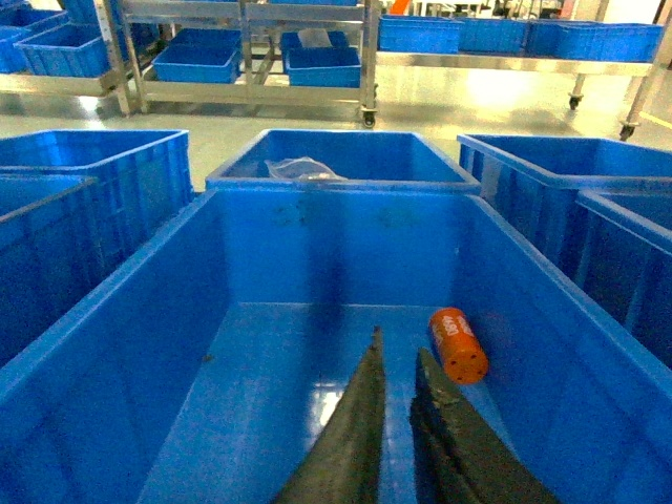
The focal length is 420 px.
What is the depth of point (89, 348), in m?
0.24
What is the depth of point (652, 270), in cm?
39.7
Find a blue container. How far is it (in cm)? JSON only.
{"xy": [410, 156], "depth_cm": 91.8}
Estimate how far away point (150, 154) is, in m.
0.75
